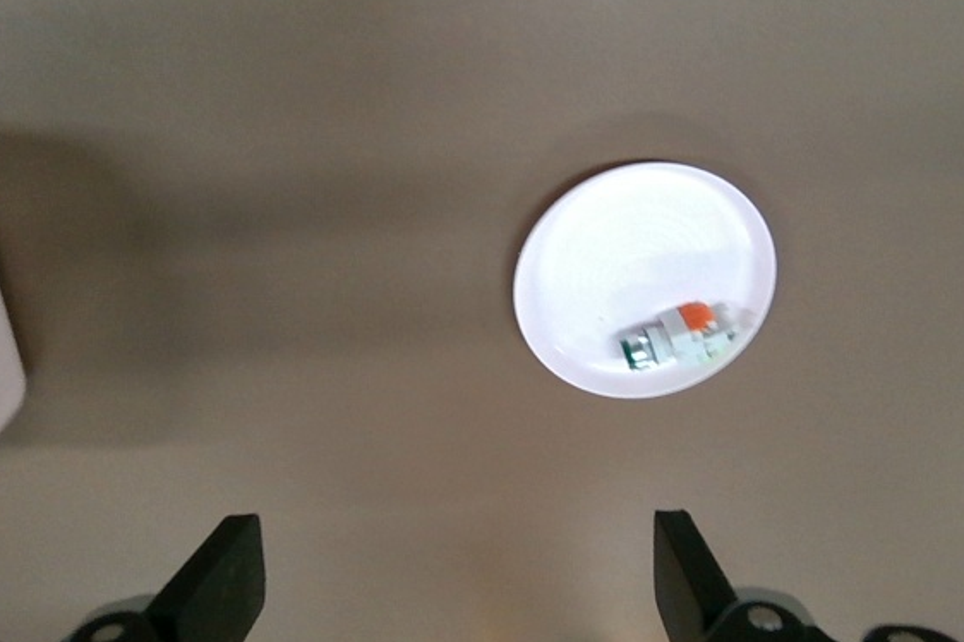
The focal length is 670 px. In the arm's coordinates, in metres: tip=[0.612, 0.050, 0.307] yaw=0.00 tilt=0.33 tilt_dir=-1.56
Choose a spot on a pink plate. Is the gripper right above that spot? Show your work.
Pink plate: at (618, 254)
Spot straight below the gripper: (479, 170)
Gap right in the image ≈ 0.098 m
Gap up in the image ≈ -0.062 m
Image right, in the arm's axes = (cos(yaw), sin(yaw)) = (cos(0.00), sin(0.00)) = (1.000, 0.000)
Image up, in the arm's axes = (-sin(yaw), cos(yaw)) = (0.000, 1.000)
Move = gap right × image right + gap up × image up = 0.098 × (1.000, 0.000) + (-0.062) × (0.000, 1.000) = (0.098, -0.062) m
New position = tip + move = (0.612, 0.050) + (0.098, -0.062) = (0.710, -0.012) m
Length of the move = √(0.098² + (-0.062)²) = 0.116 m
Lined up (within 0.02 m)? 0.116 ≥ 0.02, so no
